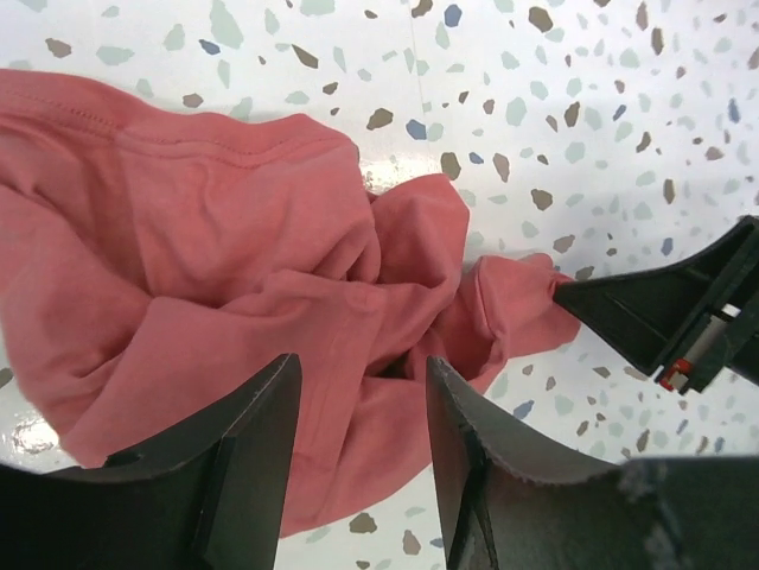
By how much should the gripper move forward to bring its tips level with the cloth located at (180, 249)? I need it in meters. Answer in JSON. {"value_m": 0.08}
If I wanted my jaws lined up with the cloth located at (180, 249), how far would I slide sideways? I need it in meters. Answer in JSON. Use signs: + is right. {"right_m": -0.09}
